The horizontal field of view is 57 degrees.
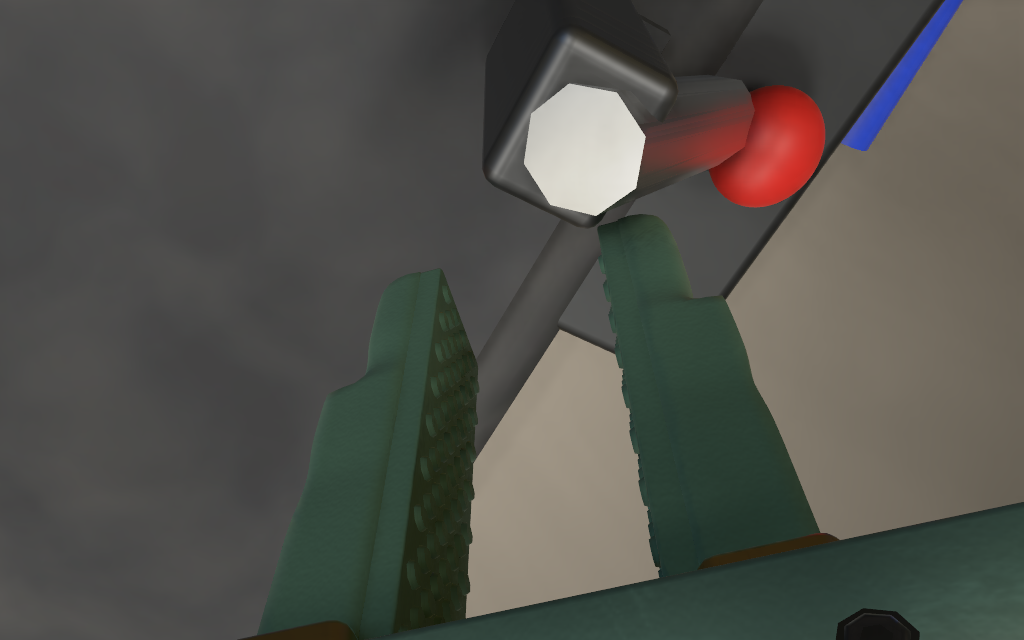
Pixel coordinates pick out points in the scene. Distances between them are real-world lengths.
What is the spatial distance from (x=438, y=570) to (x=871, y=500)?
224 mm

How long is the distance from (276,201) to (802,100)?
10.9cm

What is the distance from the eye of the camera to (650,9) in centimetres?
18.8

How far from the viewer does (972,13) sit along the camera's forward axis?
0.22 metres

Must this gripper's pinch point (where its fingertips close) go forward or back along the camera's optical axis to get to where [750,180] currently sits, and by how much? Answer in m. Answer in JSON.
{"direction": "forward", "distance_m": 0.035}

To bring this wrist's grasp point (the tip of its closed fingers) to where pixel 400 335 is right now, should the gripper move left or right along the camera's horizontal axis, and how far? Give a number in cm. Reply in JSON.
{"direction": "left", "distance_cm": 1.9}

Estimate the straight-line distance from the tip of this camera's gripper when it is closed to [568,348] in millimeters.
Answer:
112

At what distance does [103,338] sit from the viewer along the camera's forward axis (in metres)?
0.22

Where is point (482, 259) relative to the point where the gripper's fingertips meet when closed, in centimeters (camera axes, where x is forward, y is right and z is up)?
(5.6, -1.0, 1.0)

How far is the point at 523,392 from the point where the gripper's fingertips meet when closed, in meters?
0.12

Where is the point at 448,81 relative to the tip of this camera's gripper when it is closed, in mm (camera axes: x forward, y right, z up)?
(36, -16, 44)

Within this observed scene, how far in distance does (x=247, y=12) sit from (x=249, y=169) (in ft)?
0.10

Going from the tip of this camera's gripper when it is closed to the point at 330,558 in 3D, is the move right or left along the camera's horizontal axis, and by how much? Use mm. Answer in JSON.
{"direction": "left", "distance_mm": 22}

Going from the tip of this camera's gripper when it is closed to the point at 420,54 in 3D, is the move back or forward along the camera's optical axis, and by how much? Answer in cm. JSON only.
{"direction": "forward", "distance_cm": 3.3}

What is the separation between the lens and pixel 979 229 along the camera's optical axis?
24.7 cm

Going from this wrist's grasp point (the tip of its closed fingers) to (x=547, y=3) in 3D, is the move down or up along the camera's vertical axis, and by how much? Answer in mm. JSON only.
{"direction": "up", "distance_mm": 45}

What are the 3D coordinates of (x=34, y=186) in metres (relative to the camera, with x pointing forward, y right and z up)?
(0.198, -0.100, 0.028)

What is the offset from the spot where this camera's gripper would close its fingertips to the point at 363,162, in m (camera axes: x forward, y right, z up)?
(0.044, -0.034, 0.029)

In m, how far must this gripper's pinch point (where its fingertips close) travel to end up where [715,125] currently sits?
0.04

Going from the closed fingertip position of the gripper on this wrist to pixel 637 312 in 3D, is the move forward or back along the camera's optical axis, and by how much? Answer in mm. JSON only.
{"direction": "back", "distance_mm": 32}
